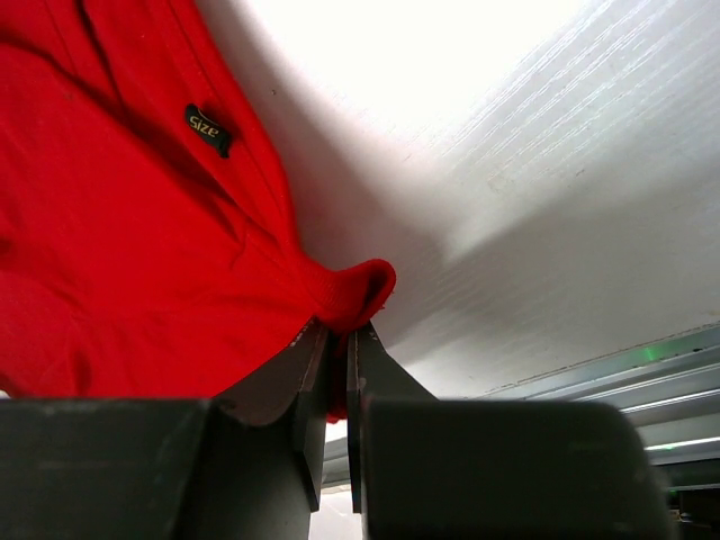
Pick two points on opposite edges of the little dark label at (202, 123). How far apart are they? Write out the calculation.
Actual size ~ 1.8 cm
Opposite edges: (185, 107), (229, 148)
Size in the image = sqrt((229 - 185)**2 + (148 - 107)**2) = 60 px
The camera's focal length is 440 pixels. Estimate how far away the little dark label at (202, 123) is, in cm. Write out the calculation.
Distance from the camera = focal length * actual size / size in the image = 440 * 1.8 / 60 = 13.2 cm
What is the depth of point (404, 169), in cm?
13.4
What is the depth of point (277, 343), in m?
0.173
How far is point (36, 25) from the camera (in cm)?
15.1
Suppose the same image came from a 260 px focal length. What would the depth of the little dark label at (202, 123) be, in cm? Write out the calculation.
Distance from the camera = focal length * actual size / size in the image = 260 * 1.8 / 60 = 7.8 cm
